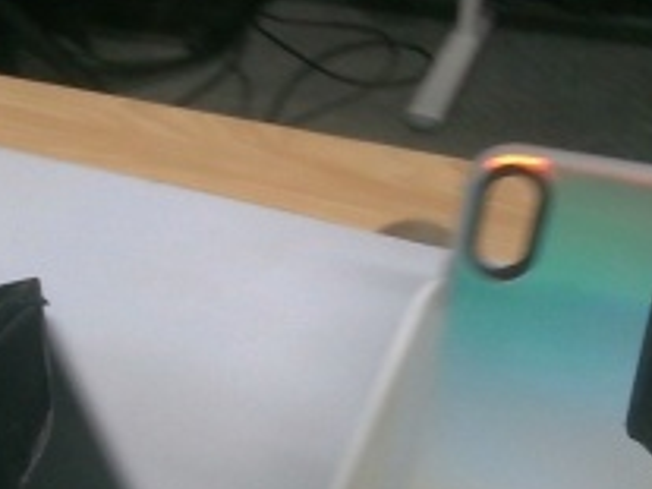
Operator: Looking at this photo, what's the depth of the spot at pixel x=190, y=162?
Robot: The distance from the camera to the spot at pixel x=190, y=162 is 17.1 inches.
Operator: Looking at this photo, what's the depth of the spot at pixel x=540, y=313?
Robot: The distance from the camera to the spot at pixel x=540, y=313 is 7.7 inches.
Operator: Looking at this photo, what's the depth of the spot at pixel x=83, y=465?
Robot: The distance from the camera to the spot at pixel x=83, y=465 is 10.1 inches.
Operator: Looking at this photo, what's the depth of the spot at pixel x=470, y=118?
Robot: The distance from the camera to the spot at pixel x=470, y=118 is 59.6 inches.
Operator: Looking at this photo, what's the depth of the spot at pixel x=83, y=405?
Robot: The distance from the camera to the spot at pixel x=83, y=405 is 11.3 inches.
Operator: Looking at this photo, what's the depth of the spot at pixel x=310, y=165?
Robot: The distance from the camera to the spot at pixel x=310, y=165 is 16.9 inches.
Operator: How far is the spot at pixel x=291, y=4 from where the picture was taken?
Robot: From where the picture was taken, the spot at pixel x=291, y=4 is about 73.8 inches away.
Operator: How far is the spot at pixel x=310, y=165 to the spot at pixel x=83, y=405?
Robot: The estimated distance from the spot at pixel x=83, y=405 to the spot at pixel x=310, y=165 is 8.2 inches.
